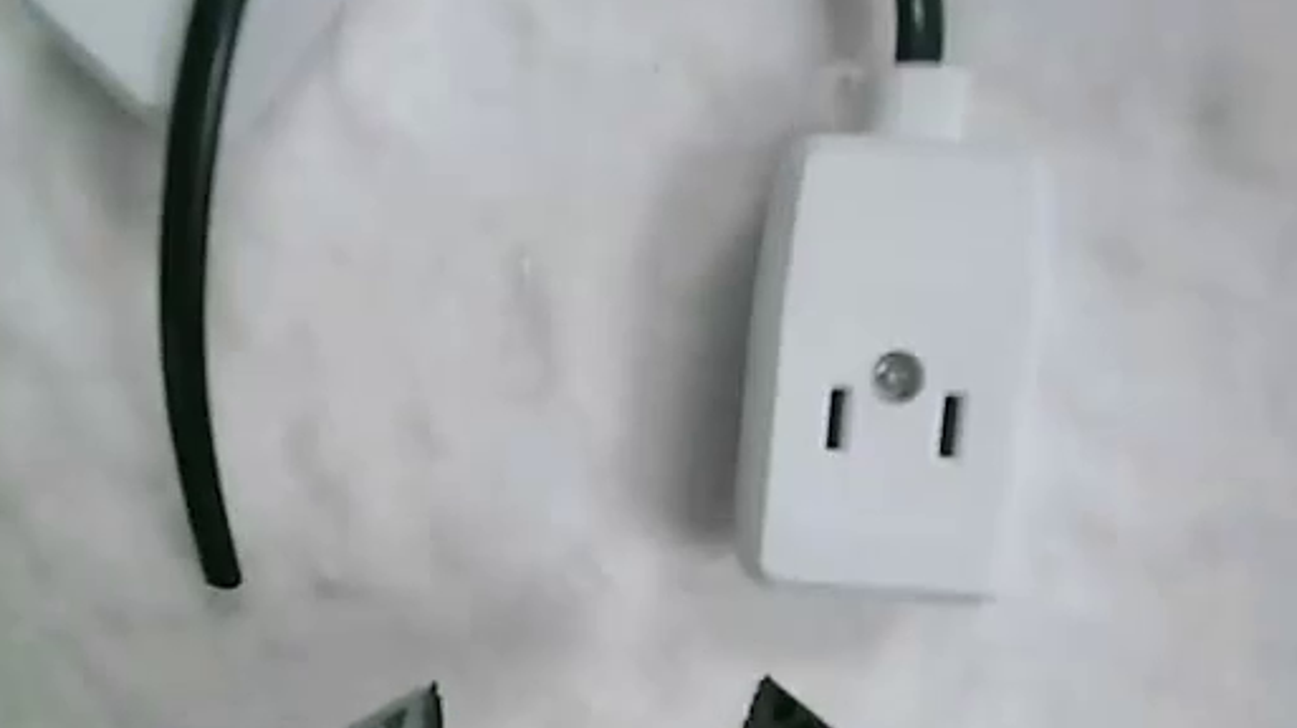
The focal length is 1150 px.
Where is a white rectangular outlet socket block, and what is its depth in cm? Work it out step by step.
Position in the image: (906, 241)
Edges: (862, 585), (924, 136)
Apparent size = sqrt((924 - 862)**2 + (585 - 136)**2) = 453 px
Real size ~ 4.8 cm
Distance = focal length * real size / apparent size = 1150 * 4.8 / 453 = 12.2 cm
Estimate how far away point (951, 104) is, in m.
0.124
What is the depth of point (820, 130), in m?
0.126
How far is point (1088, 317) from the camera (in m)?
0.130
